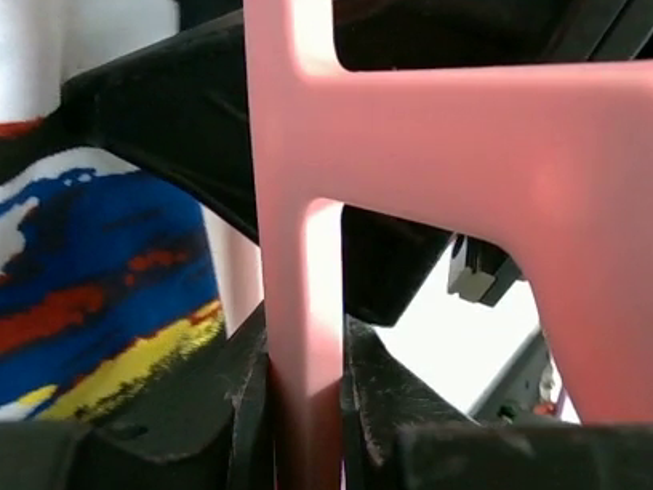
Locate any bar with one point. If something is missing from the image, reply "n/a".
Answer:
<301, 268>
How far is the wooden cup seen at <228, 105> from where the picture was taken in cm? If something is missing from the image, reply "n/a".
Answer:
n/a
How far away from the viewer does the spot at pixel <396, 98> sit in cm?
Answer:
7.4 cm
